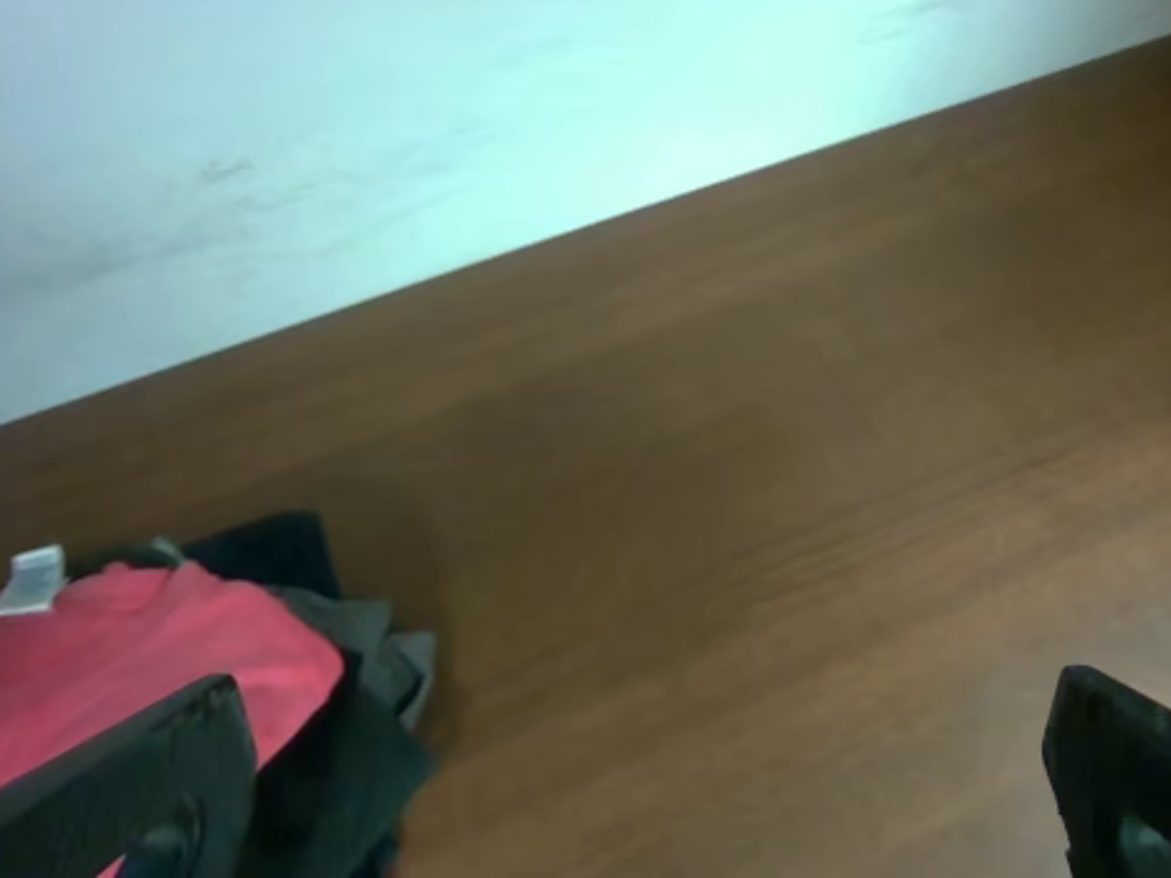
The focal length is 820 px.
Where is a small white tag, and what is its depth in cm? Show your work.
Location: (36, 578)
Endpoints: (21, 612), (48, 547)
Apparent span = √((48 - 21)² + (612 - 547)²) = 70 px
Physical span ≈ 3.7 cm
Depth = focal length × physical span / apparent span = 820 × 3.7 / 70 = 43.3 cm
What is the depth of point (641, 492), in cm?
64.6
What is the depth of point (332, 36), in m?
0.571
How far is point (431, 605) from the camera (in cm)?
59.6
